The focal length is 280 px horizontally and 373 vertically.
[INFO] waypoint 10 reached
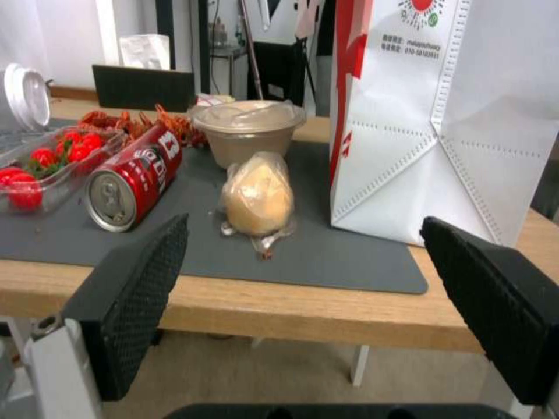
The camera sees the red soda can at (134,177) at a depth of 11.5 in.
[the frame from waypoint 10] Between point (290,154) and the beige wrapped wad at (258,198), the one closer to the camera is the beige wrapped wad at (258,198).
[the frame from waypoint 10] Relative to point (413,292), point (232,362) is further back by 32.3 in.
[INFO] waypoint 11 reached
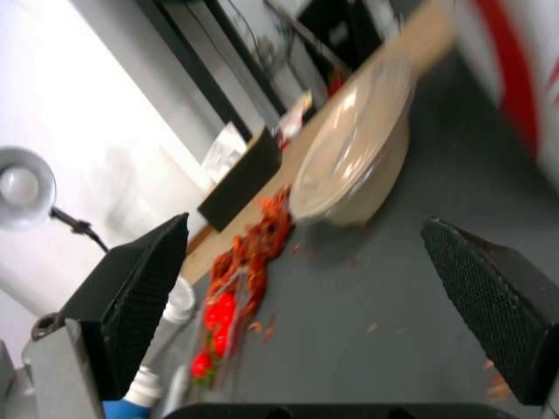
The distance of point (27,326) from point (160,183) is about 32.6 in.
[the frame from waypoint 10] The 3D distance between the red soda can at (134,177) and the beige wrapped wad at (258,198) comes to 5.1 in.
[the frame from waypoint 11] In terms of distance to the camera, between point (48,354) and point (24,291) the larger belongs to point (24,291).
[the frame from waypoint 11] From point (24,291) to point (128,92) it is 33.0 in.
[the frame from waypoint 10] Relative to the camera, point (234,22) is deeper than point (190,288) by 89.2 in.
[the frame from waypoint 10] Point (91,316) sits 2.6 in from the camera.
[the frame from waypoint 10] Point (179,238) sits 4.3 in from the camera.
